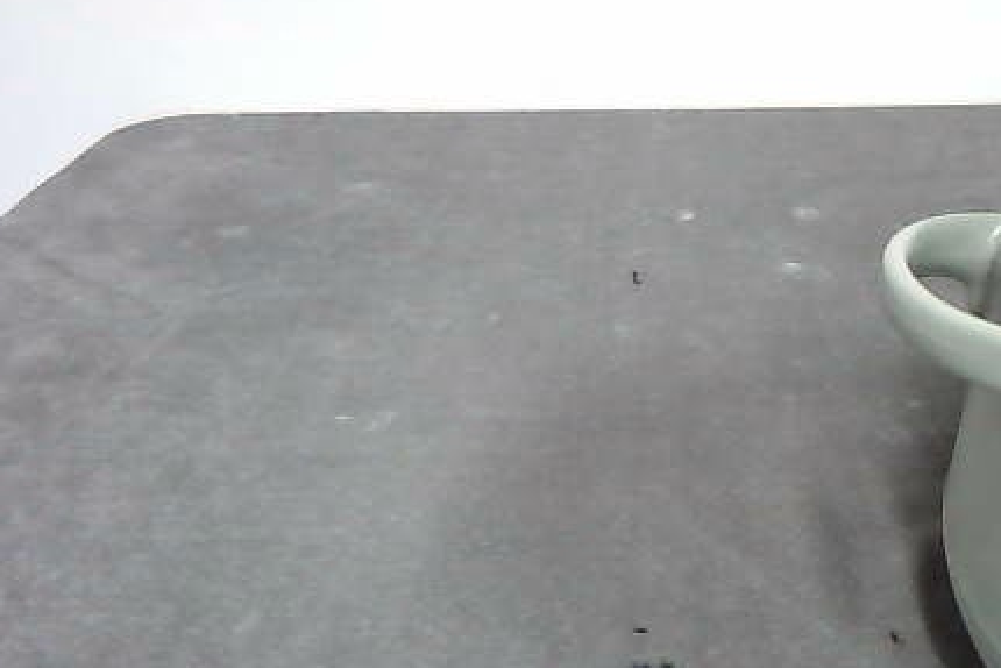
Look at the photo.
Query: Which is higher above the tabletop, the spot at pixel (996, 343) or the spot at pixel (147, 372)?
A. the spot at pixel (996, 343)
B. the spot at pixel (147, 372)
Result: A. the spot at pixel (996, 343)
